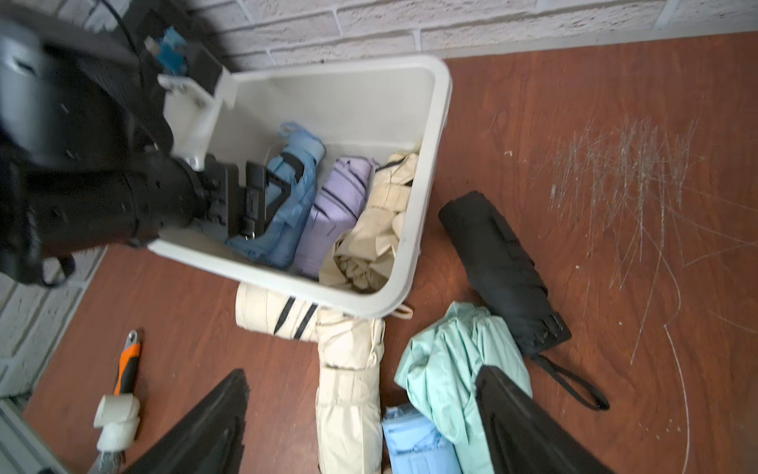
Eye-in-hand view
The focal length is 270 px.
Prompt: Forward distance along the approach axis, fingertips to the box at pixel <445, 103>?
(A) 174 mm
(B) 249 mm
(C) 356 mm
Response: (A) 174 mm

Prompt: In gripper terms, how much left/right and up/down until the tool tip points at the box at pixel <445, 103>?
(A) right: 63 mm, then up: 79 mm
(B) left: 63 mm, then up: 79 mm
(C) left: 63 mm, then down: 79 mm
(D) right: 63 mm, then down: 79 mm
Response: (A) right: 63 mm, then up: 79 mm

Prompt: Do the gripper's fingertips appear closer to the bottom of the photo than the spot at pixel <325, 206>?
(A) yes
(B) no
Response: (A) yes

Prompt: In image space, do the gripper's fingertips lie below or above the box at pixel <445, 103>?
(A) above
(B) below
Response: (B) below

